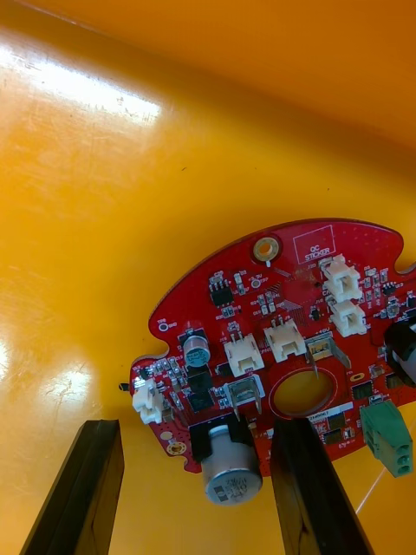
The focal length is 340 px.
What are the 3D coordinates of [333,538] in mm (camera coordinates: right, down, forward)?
(26, 52, 65)

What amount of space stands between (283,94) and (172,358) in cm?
7.2

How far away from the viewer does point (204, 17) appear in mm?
77

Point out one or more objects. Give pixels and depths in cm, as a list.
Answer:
- round red circuit board (278, 337): 8.5 cm

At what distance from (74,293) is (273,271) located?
0.055 m

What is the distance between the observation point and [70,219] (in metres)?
0.089

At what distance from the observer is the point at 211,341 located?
88 mm

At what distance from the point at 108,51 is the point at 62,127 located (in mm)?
20

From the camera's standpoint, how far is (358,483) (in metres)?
0.123

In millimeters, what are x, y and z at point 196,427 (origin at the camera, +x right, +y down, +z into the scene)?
(-1, 47, 100)

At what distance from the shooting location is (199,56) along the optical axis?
8.0 cm

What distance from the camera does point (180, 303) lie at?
8.4 cm

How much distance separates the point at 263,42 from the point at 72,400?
113 millimetres

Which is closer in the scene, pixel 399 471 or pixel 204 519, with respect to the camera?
pixel 399 471

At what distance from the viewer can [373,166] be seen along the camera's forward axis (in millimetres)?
89

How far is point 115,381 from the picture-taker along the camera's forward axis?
0.105 m

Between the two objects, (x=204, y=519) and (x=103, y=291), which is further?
(x=204, y=519)

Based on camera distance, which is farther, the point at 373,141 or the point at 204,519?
the point at 204,519
